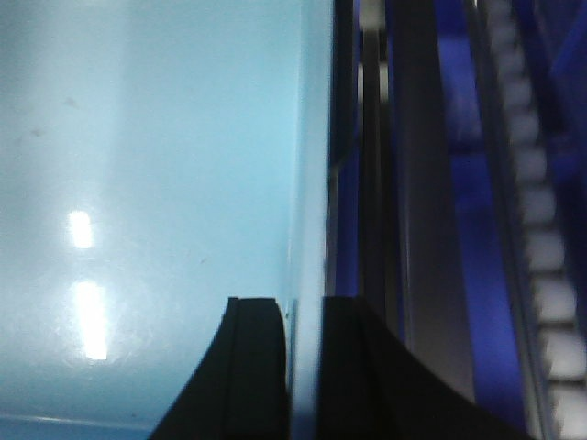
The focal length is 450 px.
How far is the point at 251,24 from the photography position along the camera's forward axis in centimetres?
23.0

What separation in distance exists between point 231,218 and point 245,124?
0.047 metres

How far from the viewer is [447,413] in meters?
0.066

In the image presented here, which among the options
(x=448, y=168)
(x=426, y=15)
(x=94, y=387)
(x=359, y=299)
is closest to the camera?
(x=359, y=299)

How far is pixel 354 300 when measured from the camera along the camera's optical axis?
106 millimetres

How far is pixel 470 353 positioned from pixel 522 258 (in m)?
0.101

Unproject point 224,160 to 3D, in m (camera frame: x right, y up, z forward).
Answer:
(-0.032, 0.021, 0.214)

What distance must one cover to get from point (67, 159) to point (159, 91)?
0.053 m

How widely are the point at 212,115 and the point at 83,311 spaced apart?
0.104 meters

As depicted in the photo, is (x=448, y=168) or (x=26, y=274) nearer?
(x=26, y=274)

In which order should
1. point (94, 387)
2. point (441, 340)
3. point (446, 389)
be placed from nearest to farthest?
point (446, 389) < point (94, 387) < point (441, 340)

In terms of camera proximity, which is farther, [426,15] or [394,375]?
[426,15]

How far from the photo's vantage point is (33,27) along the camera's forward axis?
0.223 meters

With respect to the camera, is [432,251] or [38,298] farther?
[432,251]

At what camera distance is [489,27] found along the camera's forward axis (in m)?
0.449

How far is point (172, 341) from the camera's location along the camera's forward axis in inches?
7.43

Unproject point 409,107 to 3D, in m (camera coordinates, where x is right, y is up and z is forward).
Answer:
(0.093, 0.078, 0.362)

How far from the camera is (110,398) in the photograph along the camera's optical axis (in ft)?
0.603

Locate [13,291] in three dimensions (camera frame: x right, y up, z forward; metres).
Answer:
(-0.119, -0.037, 0.194)

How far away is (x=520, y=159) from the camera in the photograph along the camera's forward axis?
0.375 m

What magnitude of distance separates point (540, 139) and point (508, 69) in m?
0.082

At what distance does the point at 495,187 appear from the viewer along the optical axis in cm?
37.2

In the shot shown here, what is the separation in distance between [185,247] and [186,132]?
0.184 feet
